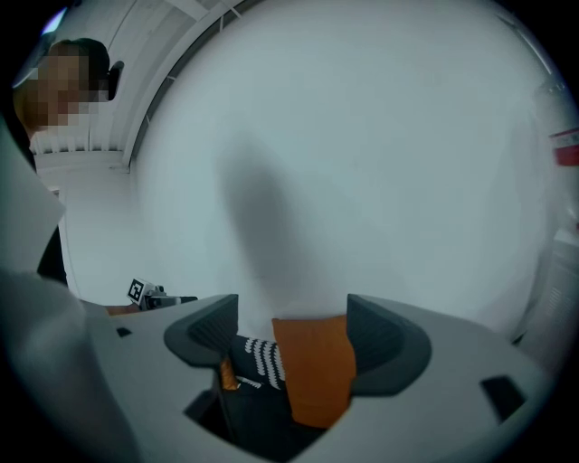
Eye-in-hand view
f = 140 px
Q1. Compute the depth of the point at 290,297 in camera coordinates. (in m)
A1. I'd say 0.456 m.

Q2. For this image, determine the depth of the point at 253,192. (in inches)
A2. Roughly 17.3 in from the viewpoint.

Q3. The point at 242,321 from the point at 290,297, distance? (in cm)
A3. About 37.4 cm.

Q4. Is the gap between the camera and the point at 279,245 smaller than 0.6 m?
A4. Yes

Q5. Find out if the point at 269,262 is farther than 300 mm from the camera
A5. Yes

